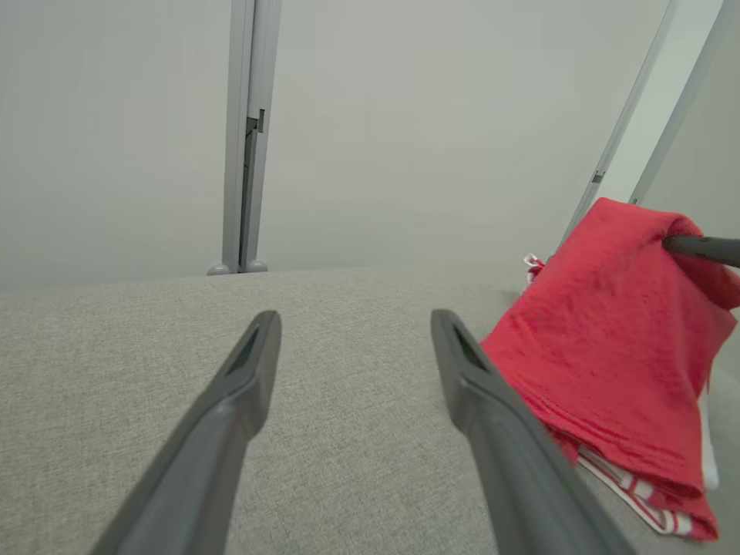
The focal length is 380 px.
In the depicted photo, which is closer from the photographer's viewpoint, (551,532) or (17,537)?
(551,532)

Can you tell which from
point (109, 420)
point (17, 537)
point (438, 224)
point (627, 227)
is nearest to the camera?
point (17, 537)

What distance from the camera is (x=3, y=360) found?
21.6cm

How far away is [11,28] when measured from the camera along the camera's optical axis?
1.304 ft

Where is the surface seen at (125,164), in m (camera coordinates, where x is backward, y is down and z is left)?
(-0.516, -0.156, 0.337)

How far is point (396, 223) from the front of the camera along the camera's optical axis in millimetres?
832

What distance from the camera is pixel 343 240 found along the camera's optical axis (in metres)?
0.78

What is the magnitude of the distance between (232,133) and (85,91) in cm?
18.6

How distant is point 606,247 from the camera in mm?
280

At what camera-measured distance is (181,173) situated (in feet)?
1.84

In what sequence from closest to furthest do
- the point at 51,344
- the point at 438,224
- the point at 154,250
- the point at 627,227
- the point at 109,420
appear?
the point at 109,420 < the point at 51,344 < the point at 627,227 < the point at 154,250 < the point at 438,224

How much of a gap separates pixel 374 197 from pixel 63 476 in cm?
67.9

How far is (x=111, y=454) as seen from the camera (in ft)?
0.57

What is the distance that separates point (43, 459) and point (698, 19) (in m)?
1.36

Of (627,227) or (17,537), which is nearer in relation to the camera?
(17,537)

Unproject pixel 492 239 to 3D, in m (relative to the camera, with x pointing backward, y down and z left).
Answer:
(-1.016, -0.101, -0.329)

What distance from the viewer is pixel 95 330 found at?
0.26 meters

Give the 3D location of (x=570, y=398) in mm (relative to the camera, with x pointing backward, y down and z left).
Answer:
(-250, 82, -136)

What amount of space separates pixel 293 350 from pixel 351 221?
20.74 inches

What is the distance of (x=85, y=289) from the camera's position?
308mm

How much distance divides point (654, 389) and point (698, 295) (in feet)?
0.26

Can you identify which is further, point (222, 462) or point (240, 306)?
point (240, 306)

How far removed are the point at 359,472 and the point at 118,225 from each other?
534 mm
